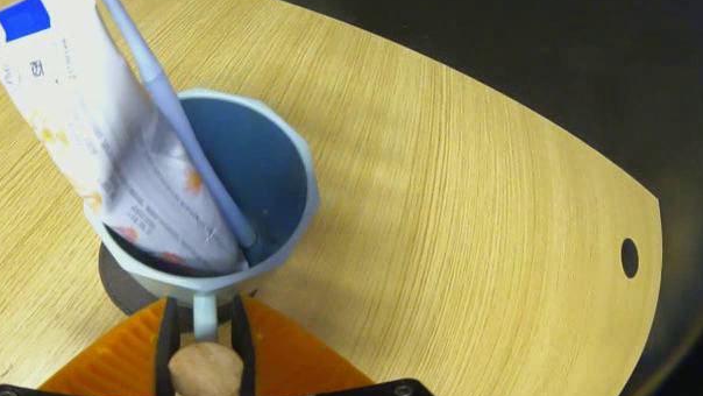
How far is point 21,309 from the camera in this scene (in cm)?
15.9

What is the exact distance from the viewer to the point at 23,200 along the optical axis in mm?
184

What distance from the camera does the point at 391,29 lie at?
0.357 metres

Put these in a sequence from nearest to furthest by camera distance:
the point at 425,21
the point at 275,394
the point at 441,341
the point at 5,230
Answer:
the point at 275,394 → the point at 5,230 → the point at 441,341 → the point at 425,21

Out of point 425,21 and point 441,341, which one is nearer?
point 441,341

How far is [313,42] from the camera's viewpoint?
0.339m

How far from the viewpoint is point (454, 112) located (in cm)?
36.1

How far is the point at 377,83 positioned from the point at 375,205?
0.457 feet

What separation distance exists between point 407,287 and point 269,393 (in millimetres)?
197

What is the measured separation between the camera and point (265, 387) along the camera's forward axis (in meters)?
0.080

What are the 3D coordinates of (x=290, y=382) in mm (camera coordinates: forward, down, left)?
(83, 52, 10)

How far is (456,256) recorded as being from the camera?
290 millimetres

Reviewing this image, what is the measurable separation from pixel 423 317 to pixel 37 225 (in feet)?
0.915

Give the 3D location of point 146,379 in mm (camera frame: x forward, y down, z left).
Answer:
(74, 54, 44)

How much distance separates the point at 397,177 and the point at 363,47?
162 millimetres

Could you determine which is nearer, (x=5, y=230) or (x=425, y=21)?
(x=5, y=230)

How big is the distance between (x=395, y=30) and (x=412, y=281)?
0.895 feet

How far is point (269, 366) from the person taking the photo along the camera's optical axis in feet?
0.295

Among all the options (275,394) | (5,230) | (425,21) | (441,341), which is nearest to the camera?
(275,394)

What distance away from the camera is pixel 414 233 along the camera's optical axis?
11.23 inches

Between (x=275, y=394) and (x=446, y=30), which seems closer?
(x=275, y=394)

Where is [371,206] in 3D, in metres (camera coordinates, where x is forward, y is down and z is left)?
(0.283, 0.008, -0.016)

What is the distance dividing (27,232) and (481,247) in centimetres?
34.4
